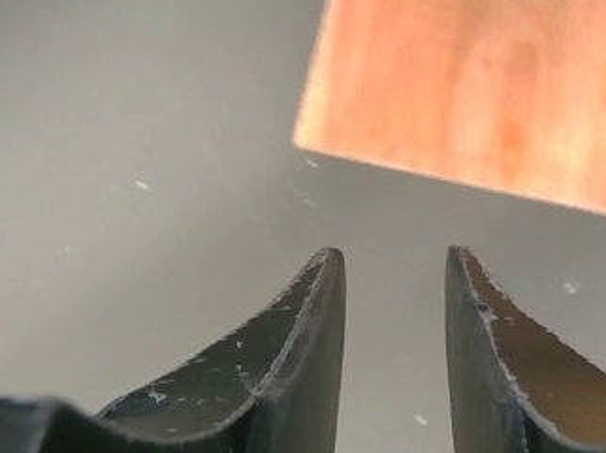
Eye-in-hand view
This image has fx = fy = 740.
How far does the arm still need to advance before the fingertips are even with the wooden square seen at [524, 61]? 22.1 cm
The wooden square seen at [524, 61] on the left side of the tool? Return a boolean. false
